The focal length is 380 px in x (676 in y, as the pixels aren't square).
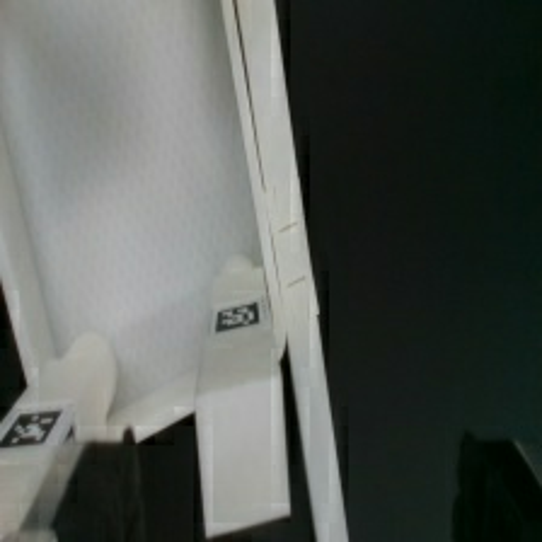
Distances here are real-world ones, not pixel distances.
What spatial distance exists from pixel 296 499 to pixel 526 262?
0.195 m

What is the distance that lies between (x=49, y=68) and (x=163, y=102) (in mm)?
67

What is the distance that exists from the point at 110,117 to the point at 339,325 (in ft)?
0.559

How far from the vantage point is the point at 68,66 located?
9.15 inches

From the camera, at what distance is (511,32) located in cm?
25.9

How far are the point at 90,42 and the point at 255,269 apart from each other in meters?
0.126

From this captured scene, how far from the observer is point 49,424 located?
0.598 feet

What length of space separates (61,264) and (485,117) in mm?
288

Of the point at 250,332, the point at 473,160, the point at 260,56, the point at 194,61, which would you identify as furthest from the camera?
the point at 473,160

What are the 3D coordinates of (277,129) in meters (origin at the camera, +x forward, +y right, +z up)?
(0.223, 0.001, 0.045)

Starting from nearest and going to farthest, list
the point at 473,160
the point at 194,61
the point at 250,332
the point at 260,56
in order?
the point at 250,332
the point at 260,56
the point at 194,61
the point at 473,160

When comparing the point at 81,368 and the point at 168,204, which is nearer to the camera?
the point at 81,368

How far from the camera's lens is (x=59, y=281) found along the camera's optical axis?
24.8 cm

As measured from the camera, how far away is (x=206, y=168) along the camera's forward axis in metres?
0.248

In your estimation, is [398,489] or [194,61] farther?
[398,489]

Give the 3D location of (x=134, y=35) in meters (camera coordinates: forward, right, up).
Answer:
(0.234, -0.086, 0.079)

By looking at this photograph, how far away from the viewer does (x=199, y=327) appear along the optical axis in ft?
0.855

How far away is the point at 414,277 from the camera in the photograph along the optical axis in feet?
0.896

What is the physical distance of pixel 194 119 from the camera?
0.244 meters

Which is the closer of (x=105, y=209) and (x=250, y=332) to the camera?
(x=250, y=332)

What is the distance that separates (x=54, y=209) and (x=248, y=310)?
0.466 ft

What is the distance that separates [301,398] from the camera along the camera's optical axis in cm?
24.5

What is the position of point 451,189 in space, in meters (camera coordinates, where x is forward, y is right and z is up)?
(0.268, 0.123, 0.030)
